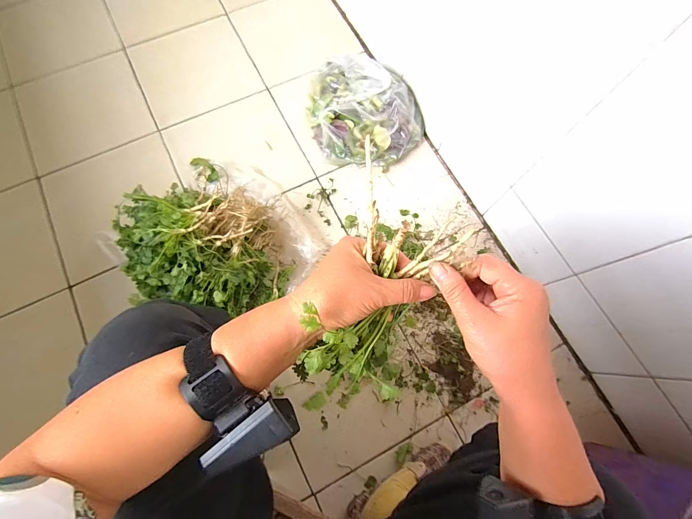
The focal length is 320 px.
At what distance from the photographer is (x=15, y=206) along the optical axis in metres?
0.80

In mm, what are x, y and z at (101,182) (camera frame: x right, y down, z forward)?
(-620, -196, 812)

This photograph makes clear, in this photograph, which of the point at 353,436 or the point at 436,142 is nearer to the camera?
the point at 353,436

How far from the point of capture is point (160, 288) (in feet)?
2.06

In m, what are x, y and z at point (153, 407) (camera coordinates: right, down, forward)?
(-0.134, 0.102, 0.222)

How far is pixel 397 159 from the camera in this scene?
782 mm

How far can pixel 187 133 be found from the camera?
84.9 cm

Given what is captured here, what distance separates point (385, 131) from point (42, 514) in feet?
2.57

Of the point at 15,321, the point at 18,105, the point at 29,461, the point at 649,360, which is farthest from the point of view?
the point at 18,105

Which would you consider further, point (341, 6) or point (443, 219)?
point (341, 6)

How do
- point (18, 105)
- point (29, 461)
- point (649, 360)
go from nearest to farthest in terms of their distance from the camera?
point (29, 461), point (649, 360), point (18, 105)

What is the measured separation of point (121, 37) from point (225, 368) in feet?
3.66

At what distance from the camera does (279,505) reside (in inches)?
22.71

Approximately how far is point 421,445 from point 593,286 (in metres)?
0.44

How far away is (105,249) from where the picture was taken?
28.24 inches

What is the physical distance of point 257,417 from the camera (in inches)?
9.35

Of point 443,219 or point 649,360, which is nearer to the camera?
point 649,360

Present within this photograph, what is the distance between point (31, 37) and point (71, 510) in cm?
128.7

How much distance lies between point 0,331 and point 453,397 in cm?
97.4

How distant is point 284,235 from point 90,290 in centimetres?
46.4

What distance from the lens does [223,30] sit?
36.32 inches

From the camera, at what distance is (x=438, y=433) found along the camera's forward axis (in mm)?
646

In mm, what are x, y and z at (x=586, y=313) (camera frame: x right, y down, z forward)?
(462, 104, 614)
